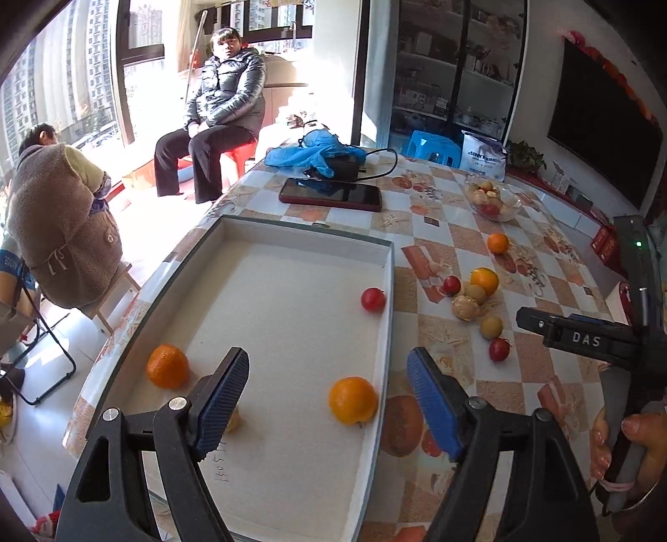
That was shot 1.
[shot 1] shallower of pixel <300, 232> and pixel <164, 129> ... pixel <300, 232>
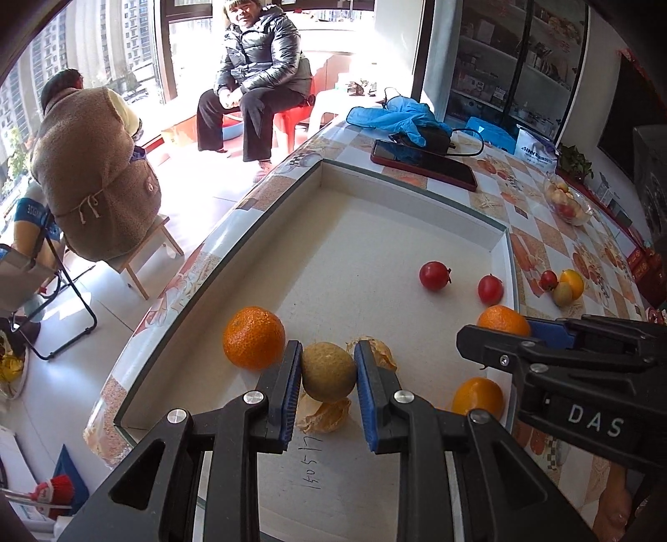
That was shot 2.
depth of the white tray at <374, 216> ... 24 centimeters
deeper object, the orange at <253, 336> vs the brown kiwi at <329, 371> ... the orange
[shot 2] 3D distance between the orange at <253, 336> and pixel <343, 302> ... 8 centimeters
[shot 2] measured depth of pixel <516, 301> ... 16 centimeters
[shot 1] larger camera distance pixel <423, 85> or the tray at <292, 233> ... pixel <423, 85>
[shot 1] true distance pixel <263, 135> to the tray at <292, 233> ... 104 centimeters
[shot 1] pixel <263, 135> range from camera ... 105 centimeters
